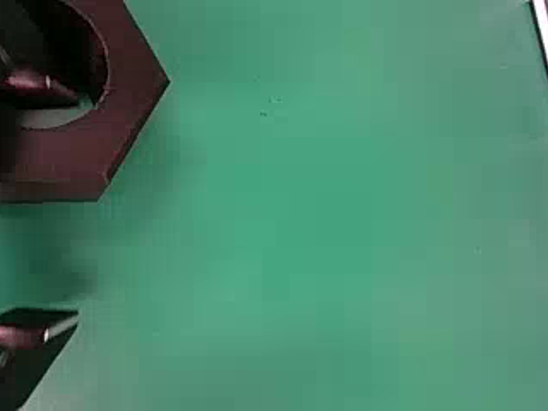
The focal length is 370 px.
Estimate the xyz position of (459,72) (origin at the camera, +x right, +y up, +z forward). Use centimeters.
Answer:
(16.7, 12.0, 34.9)

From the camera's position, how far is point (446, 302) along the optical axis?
0.296m

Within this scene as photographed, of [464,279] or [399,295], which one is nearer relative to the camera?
[399,295]

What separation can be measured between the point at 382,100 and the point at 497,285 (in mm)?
190

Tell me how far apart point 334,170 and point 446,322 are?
0.492 ft

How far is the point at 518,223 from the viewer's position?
1.187 ft

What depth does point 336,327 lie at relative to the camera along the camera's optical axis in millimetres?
240

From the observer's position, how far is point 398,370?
10.27 inches

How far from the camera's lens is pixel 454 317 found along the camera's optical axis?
29.9cm

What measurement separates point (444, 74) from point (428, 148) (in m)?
0.076

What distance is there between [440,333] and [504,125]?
215 millimetres

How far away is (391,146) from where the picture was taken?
0.952ft

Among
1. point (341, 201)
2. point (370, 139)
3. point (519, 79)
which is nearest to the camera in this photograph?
point (341, 201)

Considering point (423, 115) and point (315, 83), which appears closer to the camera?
point (315, 83)

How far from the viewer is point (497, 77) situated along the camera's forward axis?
37.9 centimetres

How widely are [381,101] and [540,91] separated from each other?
0.241 metres

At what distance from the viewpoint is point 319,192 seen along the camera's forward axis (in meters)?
0.248

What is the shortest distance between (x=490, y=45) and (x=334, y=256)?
0.953ft

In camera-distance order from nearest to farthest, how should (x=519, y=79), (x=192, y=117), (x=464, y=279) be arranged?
(x=192, y=117), (x=464, y=279), (x=519, y=79)

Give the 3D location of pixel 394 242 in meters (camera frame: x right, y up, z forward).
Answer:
(0.087, -0.027, 0.277)

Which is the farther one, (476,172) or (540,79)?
(540,79)

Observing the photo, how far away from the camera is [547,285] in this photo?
37.2cm

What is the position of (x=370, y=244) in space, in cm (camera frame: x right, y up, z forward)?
(6.7, -2.7, 26.5)
